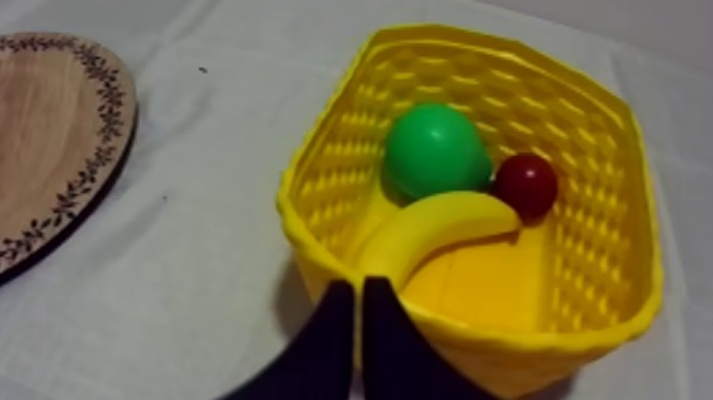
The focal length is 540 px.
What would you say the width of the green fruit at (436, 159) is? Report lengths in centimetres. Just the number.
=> 6.6
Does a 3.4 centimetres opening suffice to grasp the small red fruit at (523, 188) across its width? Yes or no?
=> no
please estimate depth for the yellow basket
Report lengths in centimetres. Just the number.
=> 36.6
